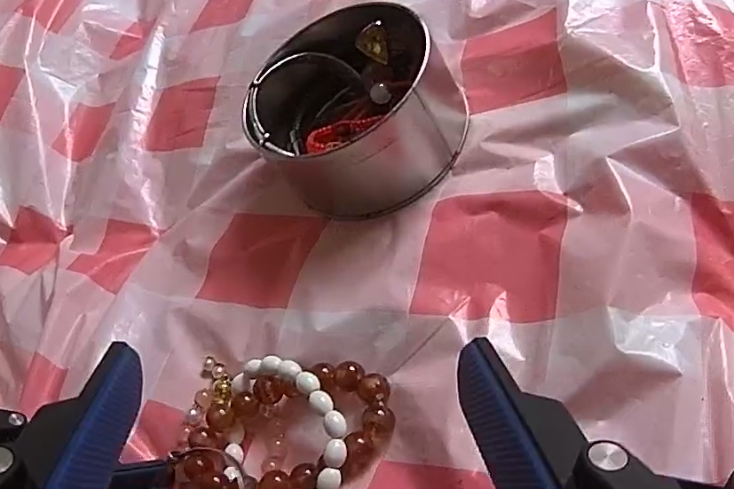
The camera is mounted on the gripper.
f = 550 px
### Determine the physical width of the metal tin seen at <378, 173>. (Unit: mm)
85 millimetres

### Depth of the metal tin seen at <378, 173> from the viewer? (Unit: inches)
8.9 inches

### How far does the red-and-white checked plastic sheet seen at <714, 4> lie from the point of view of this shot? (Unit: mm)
193 millimetres

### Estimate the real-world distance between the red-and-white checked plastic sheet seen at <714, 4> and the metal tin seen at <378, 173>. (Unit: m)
0.190 metres

